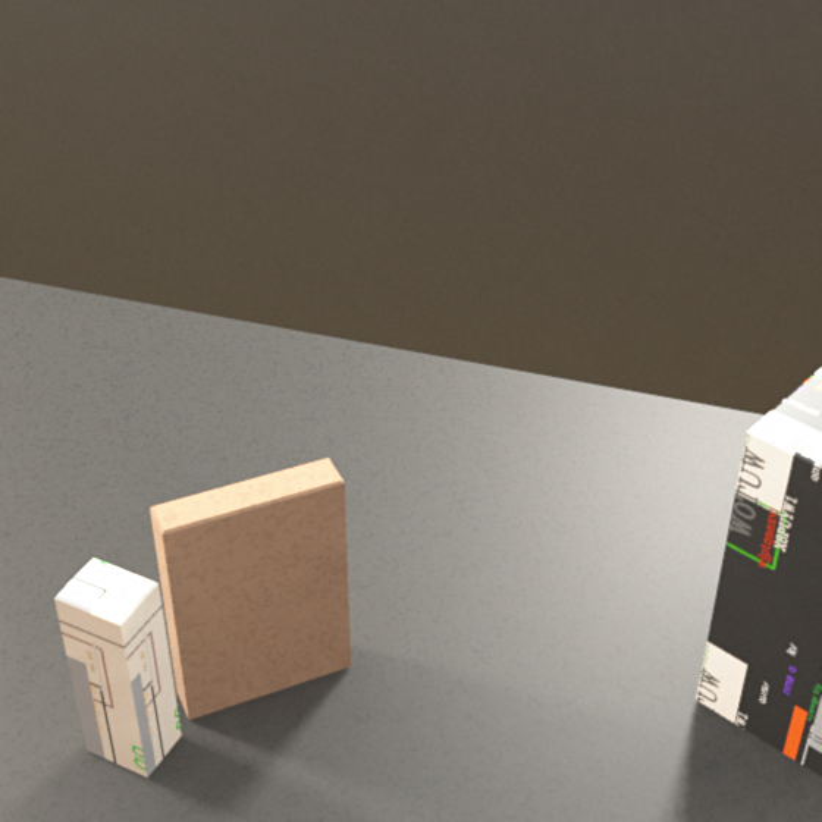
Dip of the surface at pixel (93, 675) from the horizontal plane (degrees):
90
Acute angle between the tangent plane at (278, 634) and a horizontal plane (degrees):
90
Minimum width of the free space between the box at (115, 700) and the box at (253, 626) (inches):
0.2
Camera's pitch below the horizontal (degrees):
38
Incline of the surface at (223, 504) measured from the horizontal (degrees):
0
